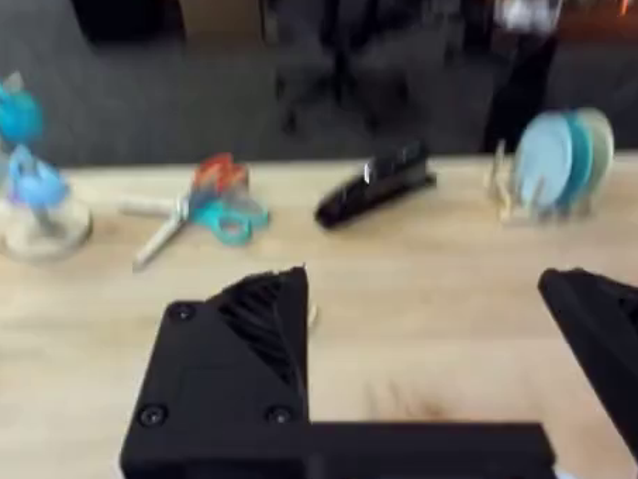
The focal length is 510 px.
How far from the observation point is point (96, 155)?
2.021 m

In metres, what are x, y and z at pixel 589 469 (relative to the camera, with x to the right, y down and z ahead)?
(0.230, 0.196, 0.441)

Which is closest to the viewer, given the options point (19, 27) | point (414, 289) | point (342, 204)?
point (414, 289)

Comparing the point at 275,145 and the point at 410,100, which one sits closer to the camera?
the point at 275,145

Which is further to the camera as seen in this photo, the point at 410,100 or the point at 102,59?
the point at 102,59

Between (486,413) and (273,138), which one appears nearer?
(486,413)

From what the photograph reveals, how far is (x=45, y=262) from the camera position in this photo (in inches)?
24.32

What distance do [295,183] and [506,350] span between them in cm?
35.3

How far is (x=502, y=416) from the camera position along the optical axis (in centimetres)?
47.5

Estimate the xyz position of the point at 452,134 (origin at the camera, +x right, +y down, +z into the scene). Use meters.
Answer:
(0.560, -0.439, 2.161)

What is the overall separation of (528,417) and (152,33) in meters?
2.951

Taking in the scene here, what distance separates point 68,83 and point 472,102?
6.241 ft

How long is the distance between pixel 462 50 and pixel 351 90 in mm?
745

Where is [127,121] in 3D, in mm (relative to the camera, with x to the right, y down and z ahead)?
(-825, -507, 2195)

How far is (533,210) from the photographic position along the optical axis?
646mm

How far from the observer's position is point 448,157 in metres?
2.051

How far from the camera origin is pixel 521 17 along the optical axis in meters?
1.370

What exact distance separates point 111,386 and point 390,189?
15.93 inches

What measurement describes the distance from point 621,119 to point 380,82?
1.037 m

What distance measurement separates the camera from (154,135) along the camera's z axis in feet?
6.977

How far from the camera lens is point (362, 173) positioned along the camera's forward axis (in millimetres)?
646

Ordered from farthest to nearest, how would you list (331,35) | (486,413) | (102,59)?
(102,59), (331,35), (486,413)

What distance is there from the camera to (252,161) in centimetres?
201.3
